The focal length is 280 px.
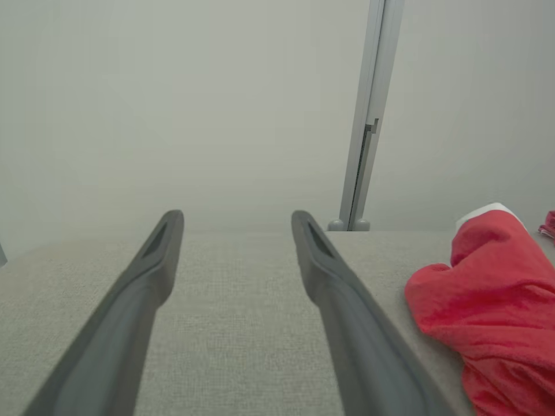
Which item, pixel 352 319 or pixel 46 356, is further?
pixel 46 356

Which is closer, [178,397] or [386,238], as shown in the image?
[178,397]

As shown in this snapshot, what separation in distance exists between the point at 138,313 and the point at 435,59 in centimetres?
75.7

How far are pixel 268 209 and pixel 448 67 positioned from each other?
1.686 ft

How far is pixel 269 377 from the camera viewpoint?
0.745 ft

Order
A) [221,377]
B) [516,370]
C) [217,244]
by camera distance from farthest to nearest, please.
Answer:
[217,244], [221,377], [516,370]

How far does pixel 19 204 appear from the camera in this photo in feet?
2.143

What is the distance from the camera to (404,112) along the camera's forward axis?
669mm

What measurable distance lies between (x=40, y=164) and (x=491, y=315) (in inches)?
33.79

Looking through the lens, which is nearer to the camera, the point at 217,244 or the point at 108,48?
the point at 217,244

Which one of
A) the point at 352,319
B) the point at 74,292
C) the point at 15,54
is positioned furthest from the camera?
the point at 15,54

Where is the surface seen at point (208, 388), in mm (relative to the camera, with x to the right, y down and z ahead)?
(-53, 140, 215)

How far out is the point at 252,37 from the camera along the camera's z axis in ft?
1.847

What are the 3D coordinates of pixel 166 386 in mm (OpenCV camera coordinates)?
(-87, 141, 213)

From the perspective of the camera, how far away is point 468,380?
0.220 metres

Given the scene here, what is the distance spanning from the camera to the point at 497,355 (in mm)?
198

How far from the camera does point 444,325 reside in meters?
0.246

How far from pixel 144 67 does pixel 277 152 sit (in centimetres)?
34.7

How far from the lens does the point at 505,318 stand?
0.724 ft

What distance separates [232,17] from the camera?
542 mm

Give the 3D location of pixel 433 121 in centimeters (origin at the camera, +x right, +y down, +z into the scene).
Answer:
(36.1, -20.3, 68.4)

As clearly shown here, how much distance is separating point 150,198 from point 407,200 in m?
0.666

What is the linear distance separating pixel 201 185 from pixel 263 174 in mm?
158
